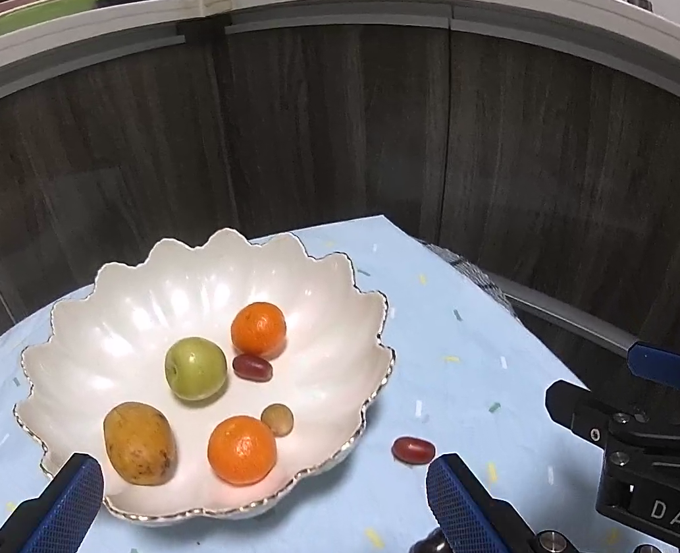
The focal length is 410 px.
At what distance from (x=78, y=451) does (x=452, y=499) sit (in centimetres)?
25.1

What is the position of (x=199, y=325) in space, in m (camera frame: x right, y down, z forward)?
(-0.131, 0.045, 0.359)

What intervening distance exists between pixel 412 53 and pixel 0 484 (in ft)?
1.97

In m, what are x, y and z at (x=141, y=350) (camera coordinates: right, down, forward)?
(-0.177, 0.064, 0.328)

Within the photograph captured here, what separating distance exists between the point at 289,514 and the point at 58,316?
0.823ft

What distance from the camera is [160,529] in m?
0.21

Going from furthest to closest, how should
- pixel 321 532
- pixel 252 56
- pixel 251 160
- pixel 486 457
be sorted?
pixel 251 160 > pixel 252 56 > pixel 486 457 > pixel 321 532

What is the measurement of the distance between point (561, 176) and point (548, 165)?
2.0 cm

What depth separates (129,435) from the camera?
0.22 meters

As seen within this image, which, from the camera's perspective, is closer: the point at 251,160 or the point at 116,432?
the point at 116,432

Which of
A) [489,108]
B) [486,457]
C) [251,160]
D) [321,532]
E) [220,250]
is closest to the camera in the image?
[321,532]

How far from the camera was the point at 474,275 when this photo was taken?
0.45 m

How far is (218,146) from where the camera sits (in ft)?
2.14

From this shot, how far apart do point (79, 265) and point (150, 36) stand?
35.1cm

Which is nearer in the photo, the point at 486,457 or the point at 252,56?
the point at 486,457

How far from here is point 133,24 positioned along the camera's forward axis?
41.8 cm

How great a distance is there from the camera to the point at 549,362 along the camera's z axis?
1.074ft

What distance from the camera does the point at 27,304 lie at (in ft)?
1.37

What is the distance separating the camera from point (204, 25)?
536 millimetres

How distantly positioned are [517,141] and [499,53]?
10.4 cm

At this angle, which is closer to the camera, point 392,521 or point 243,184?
point 392,521

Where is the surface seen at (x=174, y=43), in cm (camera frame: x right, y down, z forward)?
(-22.6, -36.7, 50.7)

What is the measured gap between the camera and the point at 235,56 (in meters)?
0.55
